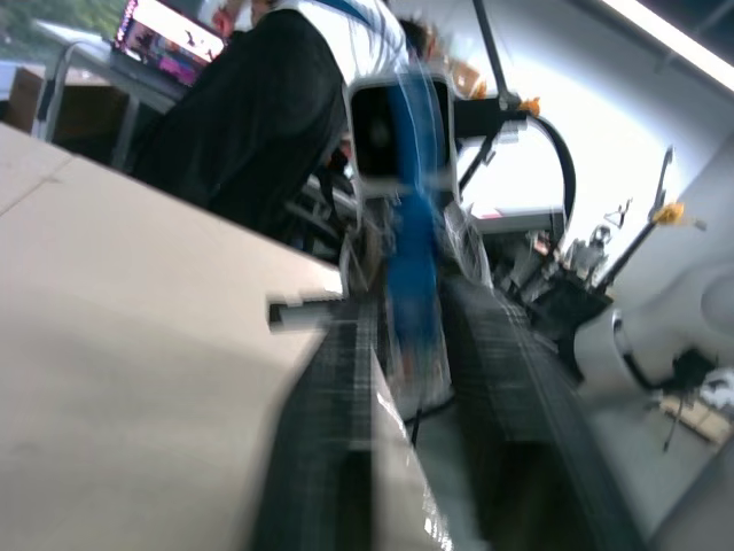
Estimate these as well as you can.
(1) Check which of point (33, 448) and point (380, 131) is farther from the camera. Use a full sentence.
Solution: Of point (33, 448) and point (380, 131), the one with the larger depth is point (33, 448).
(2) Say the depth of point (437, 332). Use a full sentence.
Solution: Looking through the camera, point (437, 332) is about 10.1 cm away.
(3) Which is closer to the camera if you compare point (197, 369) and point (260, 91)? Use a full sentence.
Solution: Weighing point (197, 369) against point (260, 91) for camera distance, the nearer is point (197, 369).
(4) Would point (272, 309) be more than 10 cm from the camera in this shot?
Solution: Yes
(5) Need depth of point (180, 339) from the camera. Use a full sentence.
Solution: Point (180, 339) sits 34.6 cm from the camera.
